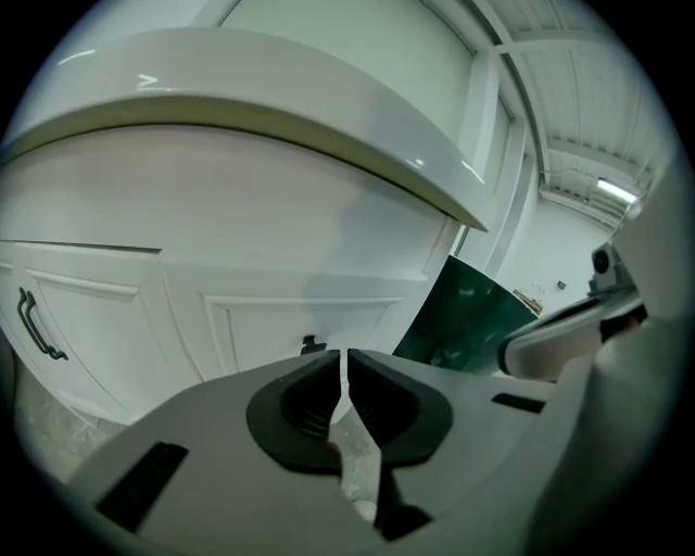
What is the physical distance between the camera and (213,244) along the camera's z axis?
0.329 ft

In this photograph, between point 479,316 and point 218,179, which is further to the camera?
point 479,316

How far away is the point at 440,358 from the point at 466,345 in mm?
126

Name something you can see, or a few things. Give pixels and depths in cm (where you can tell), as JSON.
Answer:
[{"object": "drawer", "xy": [294, 316], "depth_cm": 16.0}, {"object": "curved dark handle", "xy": [38, 327]}]

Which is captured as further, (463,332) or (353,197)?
(463,332)

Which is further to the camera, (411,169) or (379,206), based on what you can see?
(379,206)

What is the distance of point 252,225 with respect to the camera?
4.27 inches

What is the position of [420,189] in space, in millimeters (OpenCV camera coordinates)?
(72, -81, 136)

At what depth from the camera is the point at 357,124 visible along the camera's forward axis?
0.237 ft

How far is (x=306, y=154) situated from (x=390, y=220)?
0.100 meters

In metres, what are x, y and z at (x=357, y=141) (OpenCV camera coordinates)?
(0.008, -0.079, 0.081)

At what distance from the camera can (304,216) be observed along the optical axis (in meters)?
0.123

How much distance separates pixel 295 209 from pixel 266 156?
0.043m

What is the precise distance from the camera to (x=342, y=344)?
22.2 centimetres

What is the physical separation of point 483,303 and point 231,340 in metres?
0.503

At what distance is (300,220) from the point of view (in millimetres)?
123

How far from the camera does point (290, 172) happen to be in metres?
0.103

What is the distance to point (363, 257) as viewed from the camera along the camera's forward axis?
16.6 centimetres
